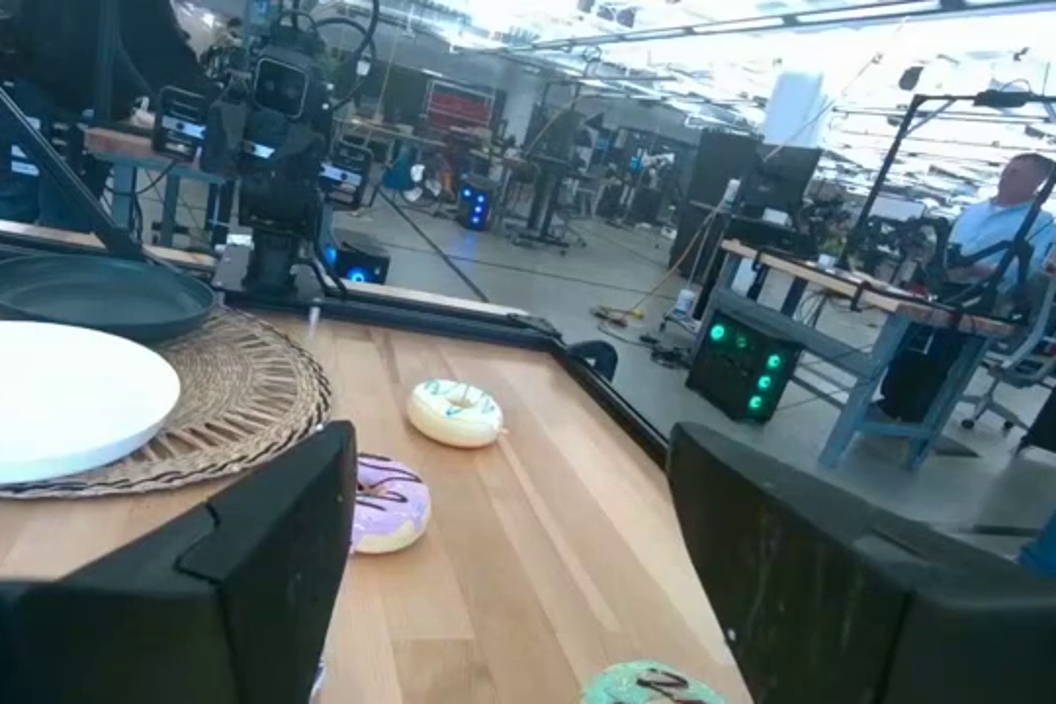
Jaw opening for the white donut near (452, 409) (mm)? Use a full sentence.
The true width of the white donut near (452, 409) is 82 mm.

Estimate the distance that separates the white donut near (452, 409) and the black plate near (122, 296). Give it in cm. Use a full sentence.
Taking depth into account, the white donut near (452, 409) and the black plate near (122, 296) are 36.0 cm apart.

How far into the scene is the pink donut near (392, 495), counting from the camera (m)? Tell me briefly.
The depth of the pink donut near (392, 495) is 0.390 m.

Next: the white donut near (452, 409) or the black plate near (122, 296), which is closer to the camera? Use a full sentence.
Comparing how far the white donut near (452, 409) and the black plate near (122, 296) are from the camera, the nearer is the white donut.

